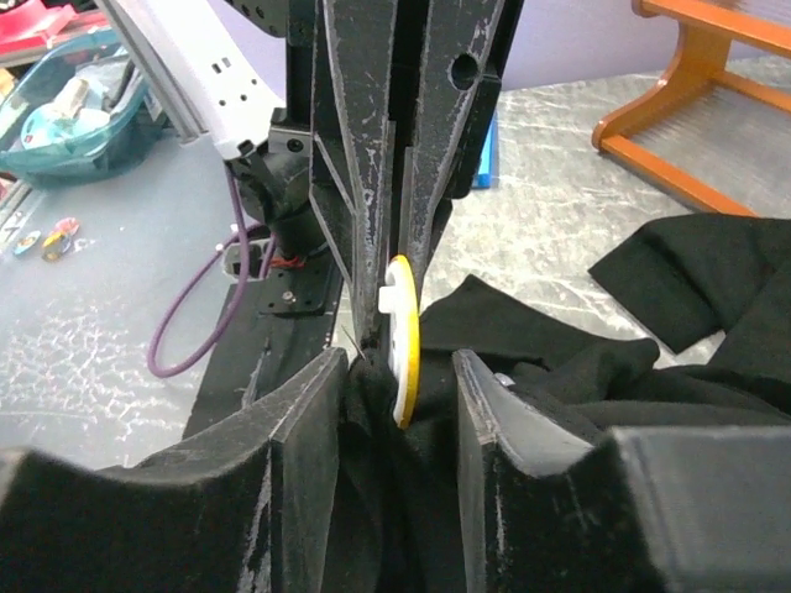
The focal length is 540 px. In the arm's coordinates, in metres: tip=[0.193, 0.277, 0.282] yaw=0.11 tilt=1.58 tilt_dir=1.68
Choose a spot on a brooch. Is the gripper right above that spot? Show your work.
Brooch: at (406, 340)
Spot straight below the gripper: (399, 361)
Error right in the image ≈ 0.007 m
Error up in the image ≈ -0.011 m (as if seen from straight overhead; perspective puts the point's pixel above the landing spot)
Image right, in the arm's axes = (cos(yaw), sin(yaw)) = (cos(0.11), sin(0.11)) = (0.994, 0.110)
Image up, in the arm's axes = (-sin(yaw), cos(yaw)) = (-0.110, 0.994)
Move = error right × image right + error up × image up = 0.007 × (0.994, 0.110) + (-0.011) × (-0.110, 0.994) = (0.008, -0.010) m
Target = tip + move = (0.193, 0.277) + (0.008, -0.010) = (0.201, 0.267) m
Length of the move = √(0.008² + (-0.010)²) = 0.013 m
Lined up (within 0.02 m)? 0.013 < 0.02, so yes
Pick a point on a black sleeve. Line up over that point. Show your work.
Black sleeve: at (752, 284)
Spot straight below the gripper: (399, 361)
Error right in the image ≈ 0.232 m
Error up in the image ≈ 0.204 m
Image right, in the arm's axes = (cos(yaw), sin(yaw)) = (cos(0.11), sin(0.11)) = (0.994, 0.110)
Image up, in the arm's axes = (-sin(yaw), cos(yaw)) = (-0.110, 0.994)
Move = error right × image right + error up × image up = 0.232 × (0.994, 0.110) + 0.204 × (-0.110, 0.994) = (0.208, 0.228) m
Target = tip + move = (0.193, 0.277) + (0.208, 0.228) = (0.401, 0.505) m
Length of the move = √(0.208² + 0.228²) = 0.309 m
Lined up before the move (within 0.02 m)? 0.309 ≥ 0.02, so no
